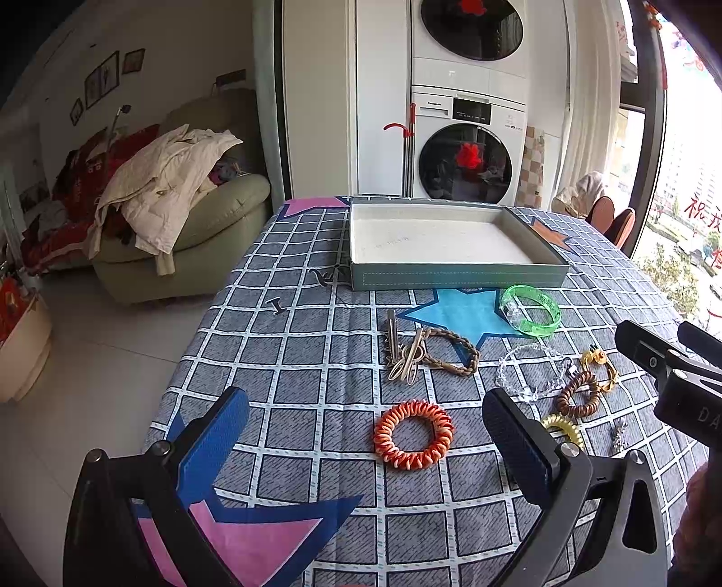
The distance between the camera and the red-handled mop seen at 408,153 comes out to 105.7 cm.
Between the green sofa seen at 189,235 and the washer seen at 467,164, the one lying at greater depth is the washer.
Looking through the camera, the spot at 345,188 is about 110.1 cm away.
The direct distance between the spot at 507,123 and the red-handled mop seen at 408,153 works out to 57.9 cm.
